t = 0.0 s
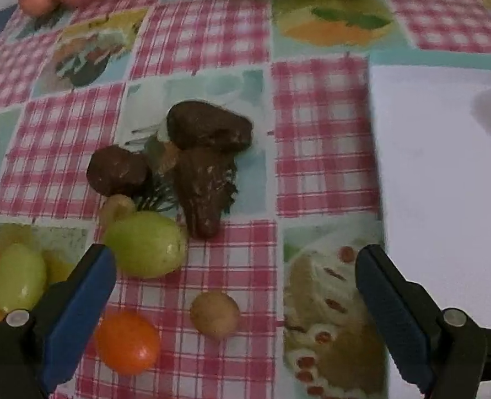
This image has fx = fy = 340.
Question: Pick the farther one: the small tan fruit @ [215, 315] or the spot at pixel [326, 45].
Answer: I'd go with the spot at pixel [326, 45].

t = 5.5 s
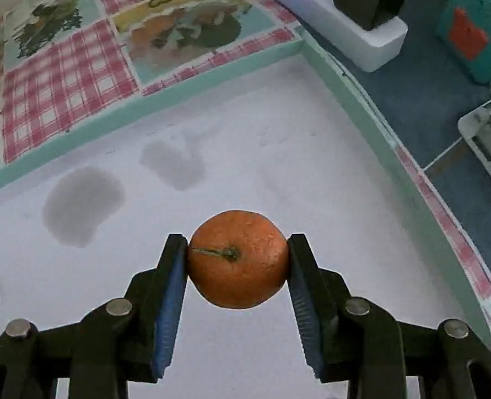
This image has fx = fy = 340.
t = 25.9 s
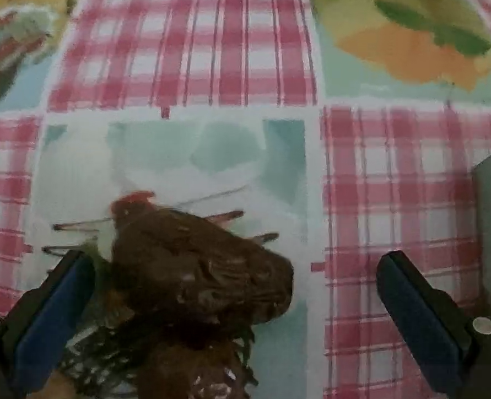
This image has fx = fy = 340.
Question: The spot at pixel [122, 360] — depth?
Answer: Depth: 111 millimetres.

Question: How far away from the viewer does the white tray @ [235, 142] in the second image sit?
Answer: It's 209 millimetres away.

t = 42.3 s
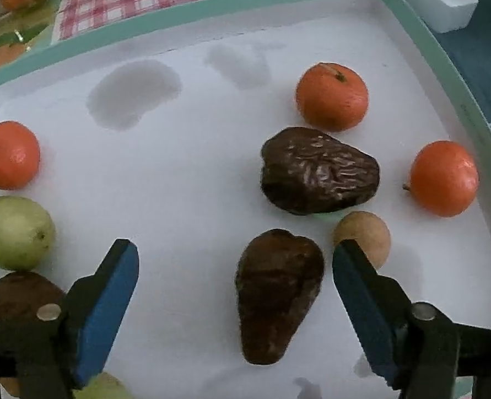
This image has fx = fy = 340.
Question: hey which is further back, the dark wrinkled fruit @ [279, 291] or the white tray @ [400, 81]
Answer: The white tray, I'd say.

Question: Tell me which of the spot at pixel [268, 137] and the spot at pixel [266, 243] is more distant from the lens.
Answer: the spot at pixel [268, 137]

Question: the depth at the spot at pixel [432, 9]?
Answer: About 196 millimetres from the camera.

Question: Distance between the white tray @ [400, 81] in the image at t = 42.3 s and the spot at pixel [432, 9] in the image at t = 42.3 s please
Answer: ~85 millimetres

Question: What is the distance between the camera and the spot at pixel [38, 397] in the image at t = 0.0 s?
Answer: The camera is 49 millimetres from the spot at pixel [38, 397] in the image at t = 0.0 s.

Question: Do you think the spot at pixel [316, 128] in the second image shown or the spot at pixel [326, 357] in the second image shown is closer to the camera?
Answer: Should be the spot at pixel [326, 357] in the second image shown.

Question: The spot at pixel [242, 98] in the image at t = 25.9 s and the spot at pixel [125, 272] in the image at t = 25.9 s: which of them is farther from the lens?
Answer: The spot at pixel [242, 98] in the image at t = 25.9 s is the farther one.

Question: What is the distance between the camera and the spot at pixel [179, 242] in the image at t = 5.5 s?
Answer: Around 112 millimetres.

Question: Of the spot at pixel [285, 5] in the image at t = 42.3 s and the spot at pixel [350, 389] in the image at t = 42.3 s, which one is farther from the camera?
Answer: The spot at pixel [285, 5] in the image at t = 42.3 s, it's more distant.

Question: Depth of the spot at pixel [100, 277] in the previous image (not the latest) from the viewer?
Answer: Somewhere near 119 millimetres.

